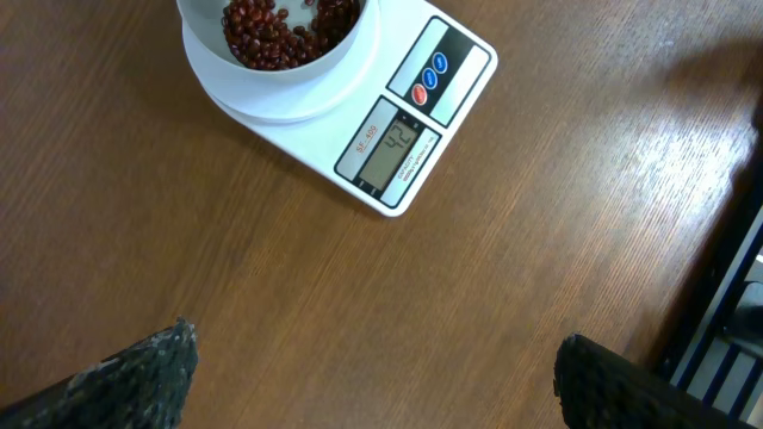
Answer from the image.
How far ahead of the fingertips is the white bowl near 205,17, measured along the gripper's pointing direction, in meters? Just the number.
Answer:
0.219
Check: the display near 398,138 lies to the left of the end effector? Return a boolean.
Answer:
False
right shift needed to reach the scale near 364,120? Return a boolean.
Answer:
False
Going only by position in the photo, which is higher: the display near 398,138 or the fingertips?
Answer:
The display near 398,138
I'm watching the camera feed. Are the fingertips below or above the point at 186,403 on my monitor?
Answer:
Above
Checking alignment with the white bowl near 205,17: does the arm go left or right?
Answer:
left
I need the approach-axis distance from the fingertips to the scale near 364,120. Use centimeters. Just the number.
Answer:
21.9
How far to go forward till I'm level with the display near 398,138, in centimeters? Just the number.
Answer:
21.6
